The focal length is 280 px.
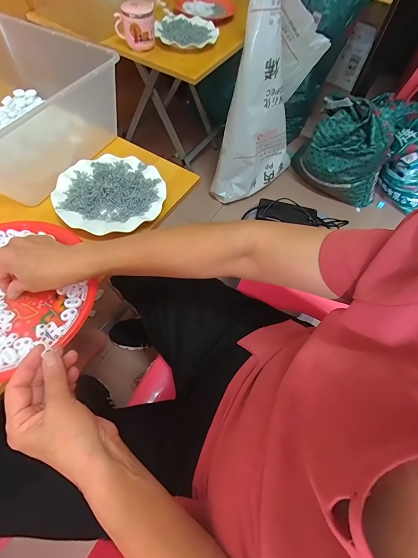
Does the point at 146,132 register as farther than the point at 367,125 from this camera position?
Yes

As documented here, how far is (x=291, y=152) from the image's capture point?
1.328 m

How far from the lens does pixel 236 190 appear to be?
43.12 inches

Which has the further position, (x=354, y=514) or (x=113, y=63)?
(x=113, y=63)

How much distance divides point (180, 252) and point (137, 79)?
3.033ft

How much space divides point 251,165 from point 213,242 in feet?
2.651

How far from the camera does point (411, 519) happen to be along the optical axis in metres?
0.175

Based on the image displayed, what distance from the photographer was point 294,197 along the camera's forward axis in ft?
4.097

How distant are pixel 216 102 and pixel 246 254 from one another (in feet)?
3.222

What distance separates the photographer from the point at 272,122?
0.945 m

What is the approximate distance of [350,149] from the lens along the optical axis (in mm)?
1000

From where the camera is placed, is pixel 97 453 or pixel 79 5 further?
pixel 79 5

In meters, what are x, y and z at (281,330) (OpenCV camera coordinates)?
(0.107, 0.075, 0.418)

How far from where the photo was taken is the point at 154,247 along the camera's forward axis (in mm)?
335

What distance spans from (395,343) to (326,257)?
0.089 metres

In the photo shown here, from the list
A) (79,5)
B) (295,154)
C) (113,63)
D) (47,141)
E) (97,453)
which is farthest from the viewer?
(295,154)

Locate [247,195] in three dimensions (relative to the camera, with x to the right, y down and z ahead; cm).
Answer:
(15.5, -33.3, 112.9)

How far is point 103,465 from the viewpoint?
24.8 centimetres

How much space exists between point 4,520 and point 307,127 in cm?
151.6

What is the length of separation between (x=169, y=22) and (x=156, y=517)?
1.059 metres

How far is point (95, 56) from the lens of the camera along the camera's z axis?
0.493 m

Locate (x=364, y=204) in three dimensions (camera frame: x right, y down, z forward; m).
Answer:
(0.627, -0.303, 1.150)

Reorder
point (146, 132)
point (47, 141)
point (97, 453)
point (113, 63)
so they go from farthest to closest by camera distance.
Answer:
1. point (146, 132)
2. point (47, 141)
3. point (113, 63)
4. point (97, 453)
